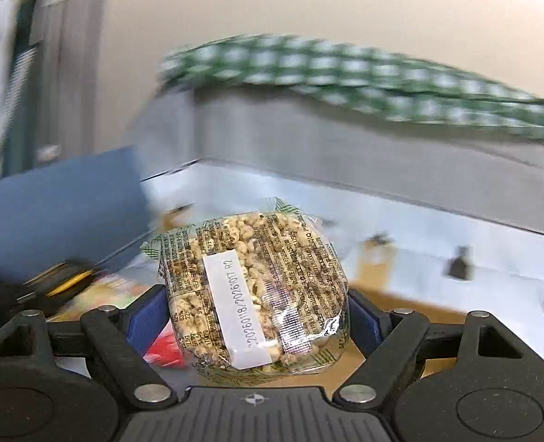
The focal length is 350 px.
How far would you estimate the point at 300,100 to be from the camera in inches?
25.52

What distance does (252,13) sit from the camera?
0.770 meters

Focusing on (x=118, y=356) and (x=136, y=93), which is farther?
(x=136, y=93)

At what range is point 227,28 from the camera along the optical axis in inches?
31.43

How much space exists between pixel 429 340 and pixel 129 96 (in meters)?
1.058

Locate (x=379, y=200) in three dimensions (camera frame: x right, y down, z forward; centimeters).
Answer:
(20.0, -3.7, 62.8)

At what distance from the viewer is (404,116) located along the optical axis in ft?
1.938

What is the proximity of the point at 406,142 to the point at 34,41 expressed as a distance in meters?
0.853

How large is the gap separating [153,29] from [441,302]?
99.9 centimetres

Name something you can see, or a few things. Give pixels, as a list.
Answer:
- clear round puffed-grain cake pack (255, 285)

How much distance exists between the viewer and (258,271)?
0.131 metres

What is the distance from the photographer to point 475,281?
1.886 ft

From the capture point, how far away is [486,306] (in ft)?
1.819

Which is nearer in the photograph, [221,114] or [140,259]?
[140,259]

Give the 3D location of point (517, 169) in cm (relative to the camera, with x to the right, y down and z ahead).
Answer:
(48.8, -9.8, 55.9)

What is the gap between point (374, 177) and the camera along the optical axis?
0.634 m

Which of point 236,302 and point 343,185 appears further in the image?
point 343,185

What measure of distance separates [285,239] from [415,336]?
73 mm
